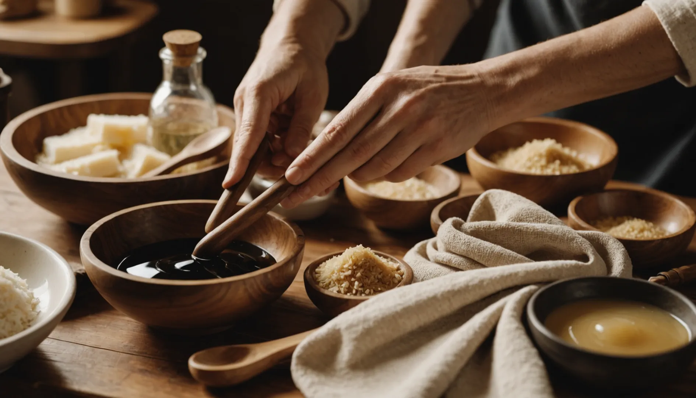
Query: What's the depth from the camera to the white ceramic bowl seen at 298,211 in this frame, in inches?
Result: About 39.9 inches
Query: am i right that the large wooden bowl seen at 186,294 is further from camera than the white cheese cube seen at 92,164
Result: No
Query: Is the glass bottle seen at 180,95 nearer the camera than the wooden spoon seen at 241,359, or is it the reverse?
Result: The wooden spoon
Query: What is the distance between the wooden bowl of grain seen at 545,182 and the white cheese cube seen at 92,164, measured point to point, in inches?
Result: About 16.7 inches
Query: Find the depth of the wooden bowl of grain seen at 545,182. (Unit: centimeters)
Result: About 102.1 centimeters
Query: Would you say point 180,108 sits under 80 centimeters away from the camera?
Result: No
